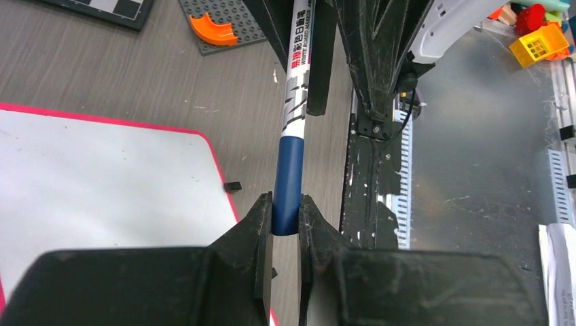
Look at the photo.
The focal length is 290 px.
The range from the camera to pixel <511, 132> is 634 mm.
Pixel <104, 189> and pixel <549, 144> sit about 848 mm from each other.
Pixel <457, 188> is at a depth of 563 mm.
Pixel <445, 158> sits 576 mm from the camera.
